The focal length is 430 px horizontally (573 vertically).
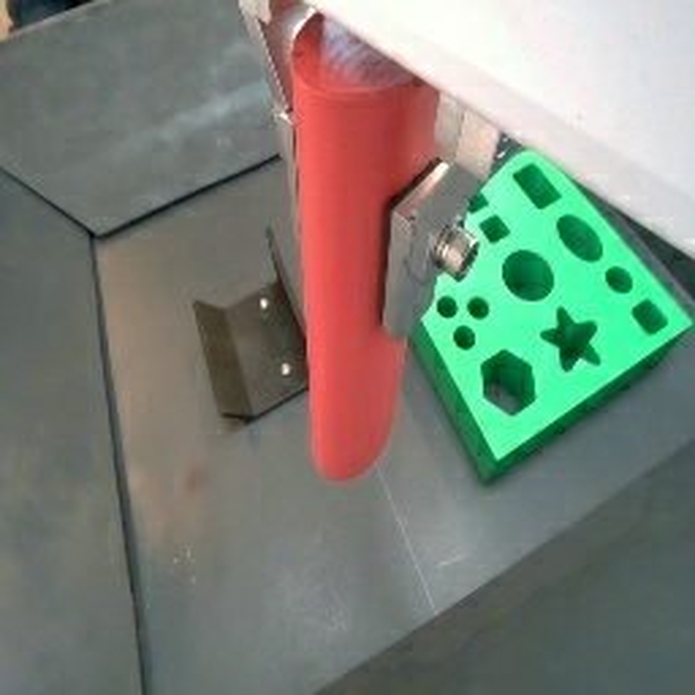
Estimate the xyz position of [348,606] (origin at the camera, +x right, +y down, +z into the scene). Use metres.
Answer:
(0.008, 0.175, 0.379)

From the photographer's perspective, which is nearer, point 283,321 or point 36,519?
point 36,519

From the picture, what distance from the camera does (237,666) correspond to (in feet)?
1.203

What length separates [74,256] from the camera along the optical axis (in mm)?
549

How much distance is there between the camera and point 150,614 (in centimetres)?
39.0

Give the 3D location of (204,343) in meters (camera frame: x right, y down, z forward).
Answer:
(-0.146, -0.003, 0.460)

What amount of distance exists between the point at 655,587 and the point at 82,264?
2.145ft

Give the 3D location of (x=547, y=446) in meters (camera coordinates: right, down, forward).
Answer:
(0.207, 0.074, 0.421)

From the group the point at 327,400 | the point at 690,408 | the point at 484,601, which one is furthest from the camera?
the point at 690,408

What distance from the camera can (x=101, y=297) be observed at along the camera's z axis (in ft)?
1.793

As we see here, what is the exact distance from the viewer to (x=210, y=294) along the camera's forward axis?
1.752 ft

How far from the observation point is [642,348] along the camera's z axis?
400 millimetres

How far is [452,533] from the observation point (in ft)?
1.300

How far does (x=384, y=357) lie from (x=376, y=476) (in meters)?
0.287

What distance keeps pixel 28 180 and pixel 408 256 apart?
63.5 centimetres

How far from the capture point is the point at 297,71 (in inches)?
4.04

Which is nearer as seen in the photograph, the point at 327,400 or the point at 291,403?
the point at 327,400

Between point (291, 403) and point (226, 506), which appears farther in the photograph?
point (291, 403)

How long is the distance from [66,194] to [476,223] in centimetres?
53.4

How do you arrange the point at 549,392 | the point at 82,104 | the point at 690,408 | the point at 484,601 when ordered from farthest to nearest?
1. the point at 82,104
2. the point at 690,408
3. the point at 549,392
4. the point at 484,601

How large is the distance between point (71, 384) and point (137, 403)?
0.067 m

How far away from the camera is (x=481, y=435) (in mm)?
384

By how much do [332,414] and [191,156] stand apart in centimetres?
52.3
